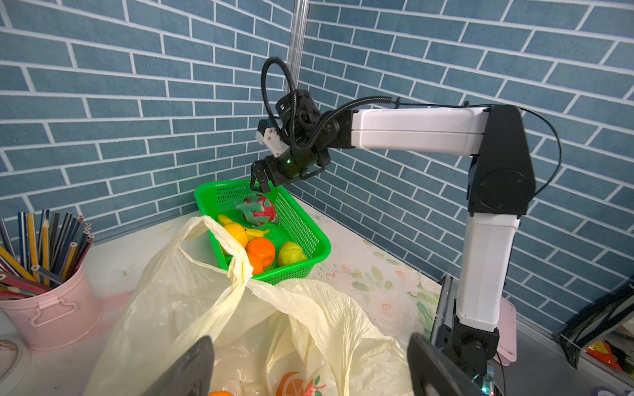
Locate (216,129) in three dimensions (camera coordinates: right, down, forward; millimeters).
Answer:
(-281, -246, 674)

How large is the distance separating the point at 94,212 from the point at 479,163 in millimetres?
752

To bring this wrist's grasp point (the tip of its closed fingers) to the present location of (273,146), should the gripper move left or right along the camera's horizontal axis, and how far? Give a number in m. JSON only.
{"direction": "left", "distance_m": 0.075}

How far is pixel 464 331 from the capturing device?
0.363 meters

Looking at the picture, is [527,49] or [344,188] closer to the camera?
[527,49]

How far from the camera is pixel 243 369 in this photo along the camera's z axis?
385 mm

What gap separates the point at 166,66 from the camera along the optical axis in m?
0.505

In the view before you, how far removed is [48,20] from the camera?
0.357m

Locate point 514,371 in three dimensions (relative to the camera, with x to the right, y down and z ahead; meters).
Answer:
(0.472, 0.329, 0.505)

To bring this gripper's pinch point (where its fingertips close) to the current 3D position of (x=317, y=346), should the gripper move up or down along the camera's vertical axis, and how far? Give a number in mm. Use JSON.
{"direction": "down", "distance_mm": 111}

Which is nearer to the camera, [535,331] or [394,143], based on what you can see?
[394,143]

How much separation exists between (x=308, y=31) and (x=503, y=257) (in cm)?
79.8

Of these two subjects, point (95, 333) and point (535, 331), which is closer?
point (95, 333)

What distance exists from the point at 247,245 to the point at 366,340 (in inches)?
14.07

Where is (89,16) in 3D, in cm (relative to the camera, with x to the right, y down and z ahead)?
(-37.9, -32.7, 38.7)

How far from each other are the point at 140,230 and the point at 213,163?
0.270 m

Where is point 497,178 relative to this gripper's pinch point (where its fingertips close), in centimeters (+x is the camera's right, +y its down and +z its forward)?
(22.6, -9.3, 16.9)

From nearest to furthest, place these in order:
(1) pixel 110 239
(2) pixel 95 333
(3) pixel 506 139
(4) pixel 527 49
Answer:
1. (3) pixel 506 139
2. (2) pixel 95 333
3. (4) pixel 527 49
4. (1) pixel 110 239

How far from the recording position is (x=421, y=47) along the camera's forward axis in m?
0.567

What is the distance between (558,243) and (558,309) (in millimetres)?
179

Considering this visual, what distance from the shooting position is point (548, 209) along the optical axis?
21.00 inches

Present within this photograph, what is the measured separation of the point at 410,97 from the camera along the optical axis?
619mm

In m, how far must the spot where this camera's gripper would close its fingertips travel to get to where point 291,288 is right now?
0.253

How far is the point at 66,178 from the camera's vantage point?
0.454m

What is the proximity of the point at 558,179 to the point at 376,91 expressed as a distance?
19.03 inches

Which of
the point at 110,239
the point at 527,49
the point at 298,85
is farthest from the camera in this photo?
the point at 298,85

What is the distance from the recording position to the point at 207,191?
63.5cm
